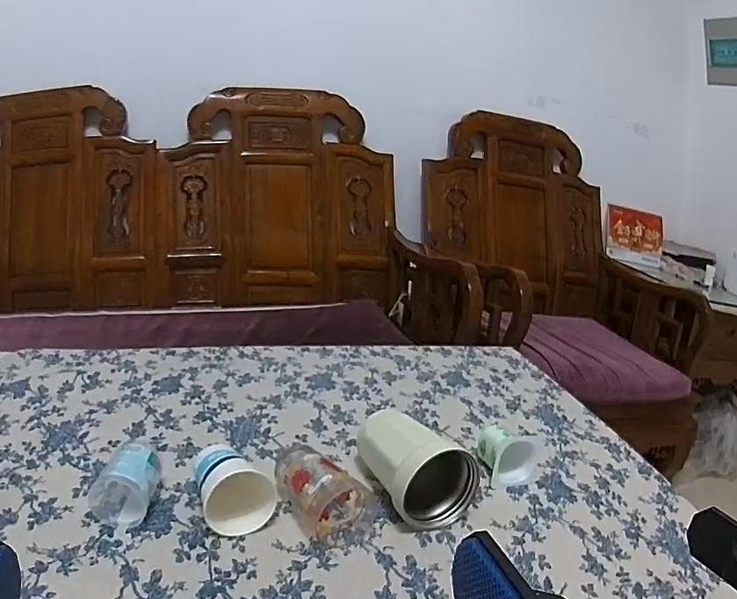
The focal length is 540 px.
i need the depth for the surface at 115,80
1.41 m.
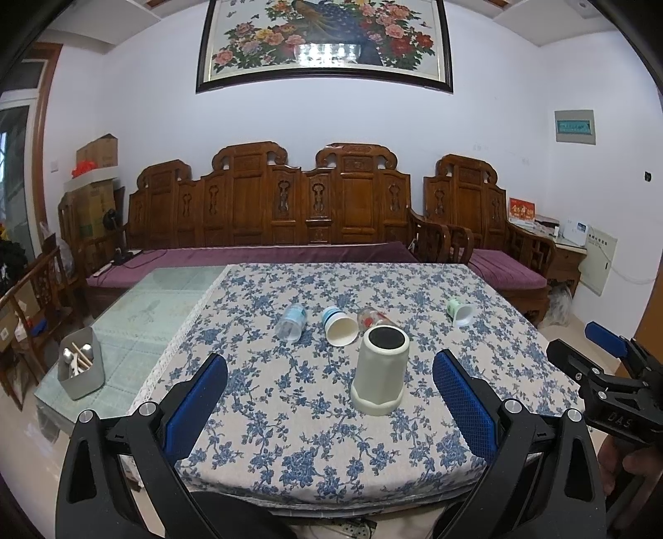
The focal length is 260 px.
i need the depth for the surface at 271,167
1.50 m.
